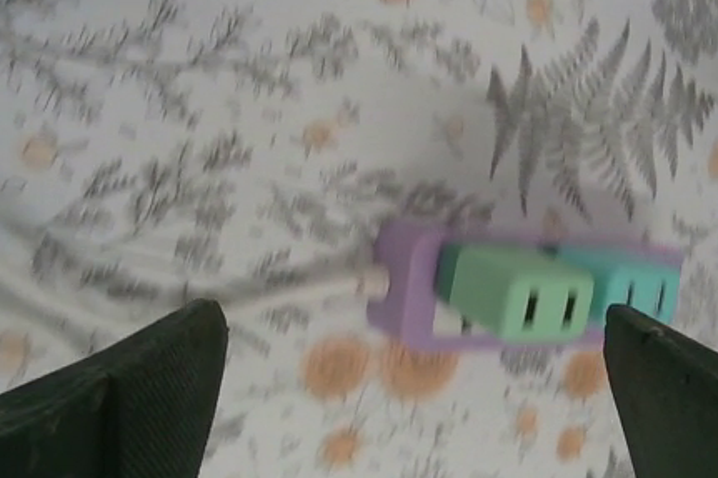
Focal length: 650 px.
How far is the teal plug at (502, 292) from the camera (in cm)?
24.0
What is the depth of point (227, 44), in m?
0.236
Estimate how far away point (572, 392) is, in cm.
35.1
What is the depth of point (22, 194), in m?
0.213
